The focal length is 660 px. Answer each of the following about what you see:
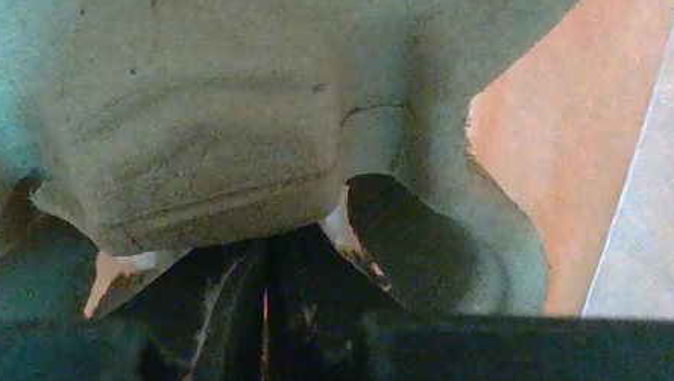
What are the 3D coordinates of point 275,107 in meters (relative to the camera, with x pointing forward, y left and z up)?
(0.092, 0.009, 0.012)

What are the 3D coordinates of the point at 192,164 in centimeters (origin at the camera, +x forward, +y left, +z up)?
(9.3, 2.1, 0.4)

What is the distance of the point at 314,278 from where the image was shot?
0.313ft

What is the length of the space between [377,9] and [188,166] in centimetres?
3.6

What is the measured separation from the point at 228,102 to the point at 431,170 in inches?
1.54

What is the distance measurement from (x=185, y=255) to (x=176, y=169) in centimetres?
1.9

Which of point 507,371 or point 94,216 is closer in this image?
point 507,371

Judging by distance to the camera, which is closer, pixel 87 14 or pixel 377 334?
pixel 377 334

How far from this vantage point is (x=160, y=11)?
0.090 m

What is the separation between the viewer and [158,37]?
9.0cm

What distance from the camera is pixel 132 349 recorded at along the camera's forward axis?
0.037 m

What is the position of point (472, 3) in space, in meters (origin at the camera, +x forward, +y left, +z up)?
(0.098, -0.020, 0.028)

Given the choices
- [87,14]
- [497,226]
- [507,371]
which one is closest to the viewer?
[507,371]

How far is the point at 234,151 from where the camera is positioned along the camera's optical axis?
9.3 cm

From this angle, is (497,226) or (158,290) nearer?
(158,290)

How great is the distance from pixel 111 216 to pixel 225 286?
0.020 metres

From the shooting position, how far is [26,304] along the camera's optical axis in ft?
0.364

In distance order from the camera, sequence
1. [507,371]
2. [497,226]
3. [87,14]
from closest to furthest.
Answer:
[507,371] → [87,14] → [497,226]

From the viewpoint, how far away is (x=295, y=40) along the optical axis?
94 mm

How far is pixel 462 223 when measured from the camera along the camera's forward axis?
12.1 centimetres

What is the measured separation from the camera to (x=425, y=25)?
0.321 ft
